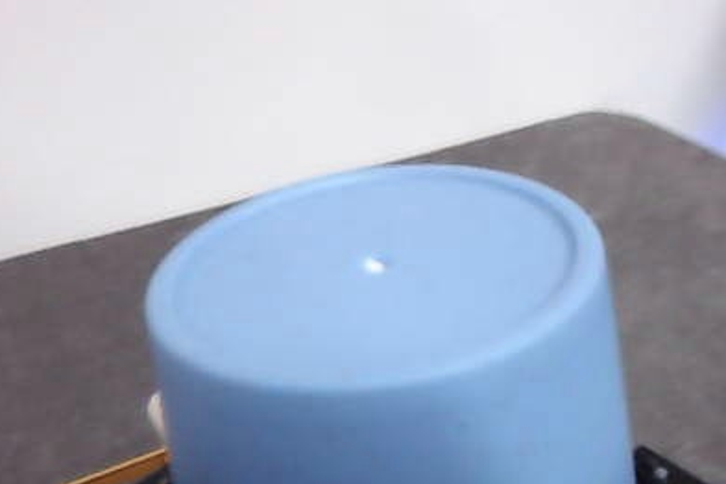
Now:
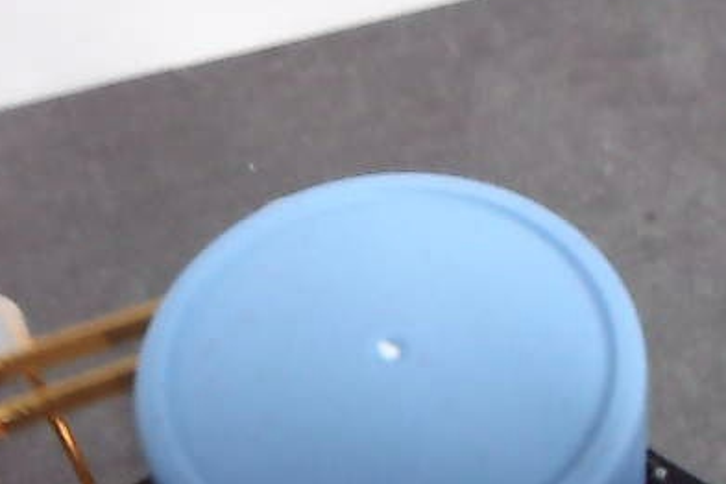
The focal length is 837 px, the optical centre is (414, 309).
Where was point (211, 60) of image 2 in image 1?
[118, 231]
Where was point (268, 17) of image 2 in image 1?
[172, 193]
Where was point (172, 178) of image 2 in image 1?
[80, 344]
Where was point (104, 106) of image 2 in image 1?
[15, 277]
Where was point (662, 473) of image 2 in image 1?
on the gripper
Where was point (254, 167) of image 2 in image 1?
hidden
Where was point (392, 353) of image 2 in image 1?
moved
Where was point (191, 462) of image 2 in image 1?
moved
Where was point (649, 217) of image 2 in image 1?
hidden
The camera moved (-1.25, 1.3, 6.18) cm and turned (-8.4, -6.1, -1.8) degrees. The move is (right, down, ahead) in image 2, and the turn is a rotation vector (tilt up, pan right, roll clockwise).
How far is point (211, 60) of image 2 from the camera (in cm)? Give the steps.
In image 1: (118, 231)
Lens distortion: small
Without the rotation = (118, 231) rotated by (8.4, 6.1, 1.8) degrees = (213, 101)
Disparity in y = 101 - 60 = 41 px
Pixels from centre = 101 - 309 = -208 px
Depth = (focal length * move down - pixels from centre * move ahead) / disparity = (837 * 1.3 - (-208) * 6.18) / 41 = (1088.1 - (-1285.44)) / 41 = 2373.54 / 41 = 57.9 cm
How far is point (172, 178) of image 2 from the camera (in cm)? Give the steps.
In image 1: (80, 344)
Lens distortion: small
Without the rotation = (80, 344) rotated by (8.4, 6.1, 1.8) degrees = (179, 213)
Disparity in y = 213 - 178 = 35 px
Pixels from centre = 213 - 309 = -96 px
Depth = (focal length * move down - pixels from centre * move ahead) / disparity = (837 * 1.3 - (-96) * 6.18) / 35 = (1088.1 - (-593.28)) / 35 = 1681.38 / 35 = 48.0 cm
